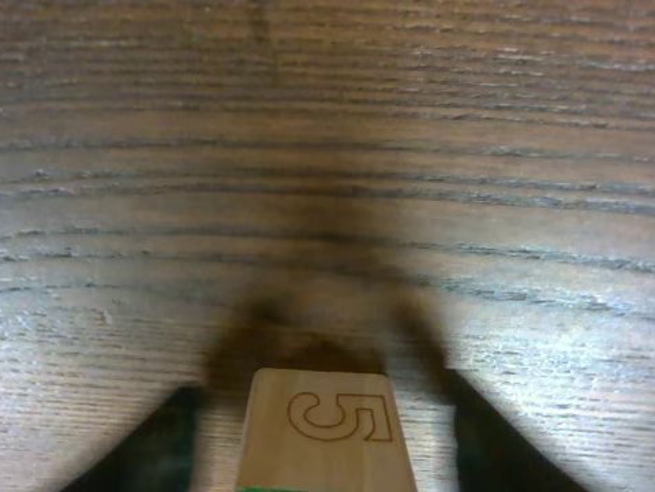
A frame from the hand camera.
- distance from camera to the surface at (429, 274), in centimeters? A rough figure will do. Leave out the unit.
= 9
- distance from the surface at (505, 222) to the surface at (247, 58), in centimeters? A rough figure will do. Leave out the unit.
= 6
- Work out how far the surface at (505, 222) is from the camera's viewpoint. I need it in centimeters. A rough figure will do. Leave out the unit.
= 9
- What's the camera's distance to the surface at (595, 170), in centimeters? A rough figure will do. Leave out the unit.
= 8
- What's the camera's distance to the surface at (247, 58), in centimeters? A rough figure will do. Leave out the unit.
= 7
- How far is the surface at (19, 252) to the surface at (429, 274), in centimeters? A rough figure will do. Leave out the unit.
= 8
